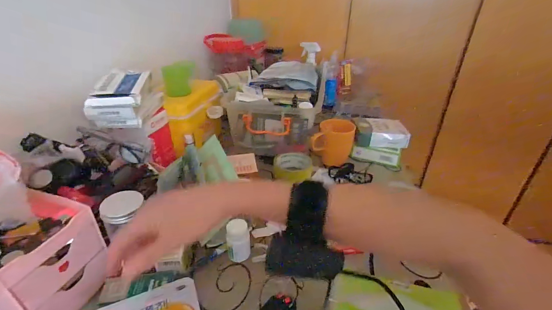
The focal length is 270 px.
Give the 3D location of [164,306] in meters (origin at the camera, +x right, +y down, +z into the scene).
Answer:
(-0.135, 0.184, 0.326)

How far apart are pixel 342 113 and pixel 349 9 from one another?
514 millimetres

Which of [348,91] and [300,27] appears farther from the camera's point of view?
[300,27]

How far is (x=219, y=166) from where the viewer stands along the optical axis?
50.6 centimetres

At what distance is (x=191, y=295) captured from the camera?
0.34 meters

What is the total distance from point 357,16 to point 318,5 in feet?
0.66

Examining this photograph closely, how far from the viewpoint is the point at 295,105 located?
613 millimetres

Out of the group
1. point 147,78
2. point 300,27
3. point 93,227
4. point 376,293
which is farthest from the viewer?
point 300,27

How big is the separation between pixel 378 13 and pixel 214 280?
1.15m

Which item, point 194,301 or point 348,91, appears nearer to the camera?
point 194,301

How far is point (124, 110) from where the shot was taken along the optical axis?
1.600ft

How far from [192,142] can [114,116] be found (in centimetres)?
17.5

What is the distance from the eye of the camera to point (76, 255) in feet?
1.14

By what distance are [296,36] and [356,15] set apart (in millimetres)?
310

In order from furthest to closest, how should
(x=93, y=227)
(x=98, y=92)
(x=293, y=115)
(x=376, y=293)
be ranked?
(x=293, y=115) > (x=98, y=92) > (x=93, y=227) > (x=376, y=293)

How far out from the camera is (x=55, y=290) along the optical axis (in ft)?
1.09

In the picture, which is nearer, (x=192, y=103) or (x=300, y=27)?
(x=192, y=103)

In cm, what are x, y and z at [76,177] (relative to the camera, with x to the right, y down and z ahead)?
(-33.1, 3.7, 44.6)

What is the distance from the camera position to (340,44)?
4.075 ft

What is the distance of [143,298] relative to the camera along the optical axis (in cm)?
33.5

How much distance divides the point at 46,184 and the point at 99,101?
0.16 metres

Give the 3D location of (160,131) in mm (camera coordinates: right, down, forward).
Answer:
(-259, -52, 607)

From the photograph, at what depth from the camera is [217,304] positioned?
382 millimetres
